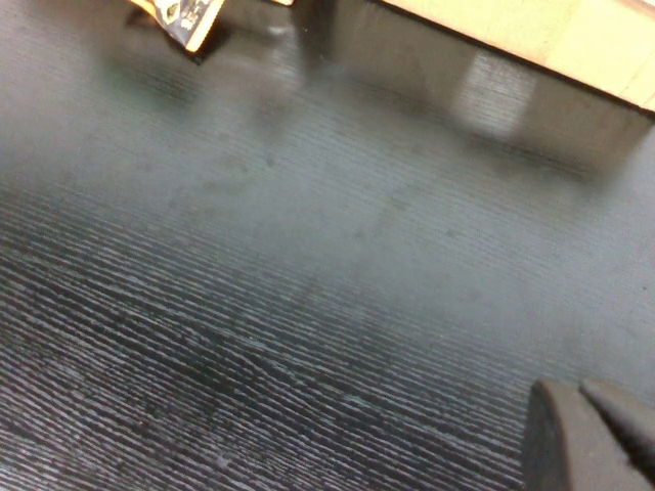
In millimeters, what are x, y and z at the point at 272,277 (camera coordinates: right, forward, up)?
(-36, 425, -13)

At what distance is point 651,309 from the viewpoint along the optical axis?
42.9cm

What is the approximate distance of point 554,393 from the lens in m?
0.11

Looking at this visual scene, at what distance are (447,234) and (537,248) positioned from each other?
2.52 inches

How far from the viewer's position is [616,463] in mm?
85

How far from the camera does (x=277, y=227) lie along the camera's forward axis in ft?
1.44

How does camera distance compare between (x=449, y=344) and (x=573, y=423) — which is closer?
(x=573, y=423)

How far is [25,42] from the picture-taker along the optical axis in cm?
47.6

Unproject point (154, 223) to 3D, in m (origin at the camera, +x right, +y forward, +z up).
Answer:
(-0.120, 0.434, 0.025)

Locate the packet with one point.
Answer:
(185, 13)

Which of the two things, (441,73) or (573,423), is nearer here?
(573,423)

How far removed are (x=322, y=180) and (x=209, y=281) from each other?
110 millimetres

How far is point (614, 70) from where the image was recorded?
46.1cm

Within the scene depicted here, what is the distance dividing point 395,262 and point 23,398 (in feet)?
0.84

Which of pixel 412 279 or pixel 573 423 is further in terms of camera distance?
pixel 412 279

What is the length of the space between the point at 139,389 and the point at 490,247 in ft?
0.84

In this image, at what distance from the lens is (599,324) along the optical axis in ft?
1.39

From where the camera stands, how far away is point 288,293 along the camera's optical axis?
0.42 metres
